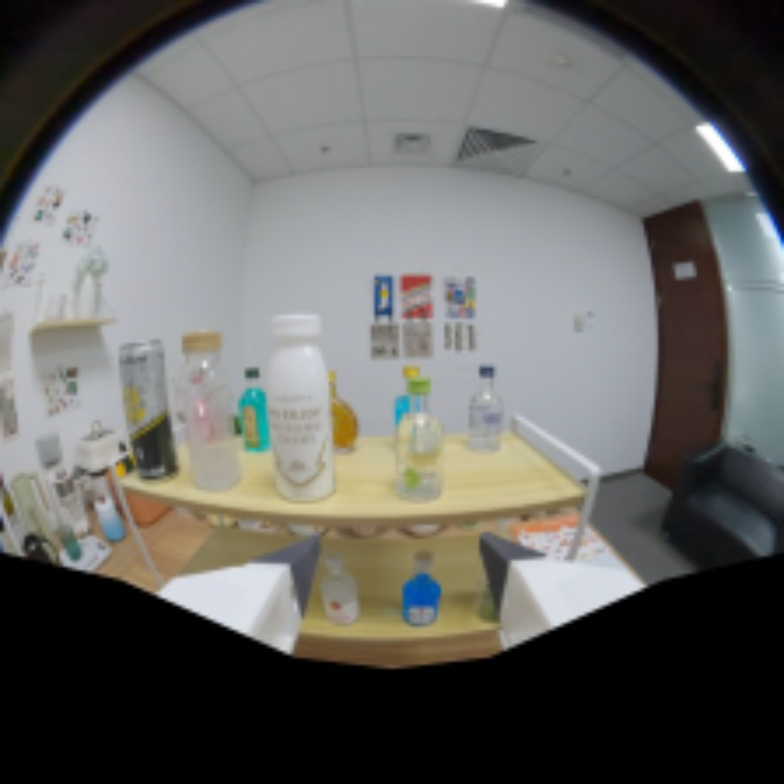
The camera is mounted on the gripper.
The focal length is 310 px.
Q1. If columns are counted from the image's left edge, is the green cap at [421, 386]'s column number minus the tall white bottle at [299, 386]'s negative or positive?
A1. positive

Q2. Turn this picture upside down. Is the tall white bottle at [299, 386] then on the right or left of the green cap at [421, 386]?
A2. right

